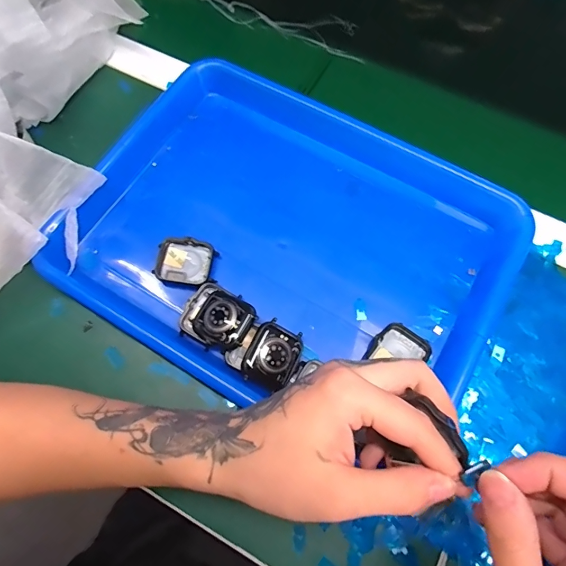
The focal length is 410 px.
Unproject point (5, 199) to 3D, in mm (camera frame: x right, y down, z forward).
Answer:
(-220, -66, 320)

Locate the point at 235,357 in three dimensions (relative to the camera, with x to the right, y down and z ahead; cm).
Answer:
(-3.5, 5.5, 30.0)

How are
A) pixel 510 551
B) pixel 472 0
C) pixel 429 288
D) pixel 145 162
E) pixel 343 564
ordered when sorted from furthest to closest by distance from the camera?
pixel 472 0
pixel 145 162
pixel 429 288
pixel 343 564
pixel 510 551

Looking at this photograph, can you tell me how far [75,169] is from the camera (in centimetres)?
31.8

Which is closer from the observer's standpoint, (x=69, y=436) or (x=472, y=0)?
(x=69, y=436)

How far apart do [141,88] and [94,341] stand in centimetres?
26.6

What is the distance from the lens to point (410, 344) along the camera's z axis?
306 mm

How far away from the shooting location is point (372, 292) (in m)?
0.327

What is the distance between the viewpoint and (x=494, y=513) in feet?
0.601

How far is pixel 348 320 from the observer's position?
0.317 meters

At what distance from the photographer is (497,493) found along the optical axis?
0.607 ft

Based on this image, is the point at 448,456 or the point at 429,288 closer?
the point at 448,456

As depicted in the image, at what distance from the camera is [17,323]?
1.043 feet

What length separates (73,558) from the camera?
452mm

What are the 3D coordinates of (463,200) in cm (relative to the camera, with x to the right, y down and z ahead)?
(14.8, -6.8, 33.3)

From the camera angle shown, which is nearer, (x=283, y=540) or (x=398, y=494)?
(x=398, y=494)

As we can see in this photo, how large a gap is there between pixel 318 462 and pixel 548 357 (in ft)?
0.727

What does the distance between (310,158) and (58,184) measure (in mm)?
212

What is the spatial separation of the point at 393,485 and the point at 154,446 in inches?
4.88

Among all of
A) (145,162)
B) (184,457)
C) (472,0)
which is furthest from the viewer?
(472,0)

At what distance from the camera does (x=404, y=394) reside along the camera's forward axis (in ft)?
0.727

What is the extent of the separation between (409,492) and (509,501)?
0.043m

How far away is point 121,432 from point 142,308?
0.376ft
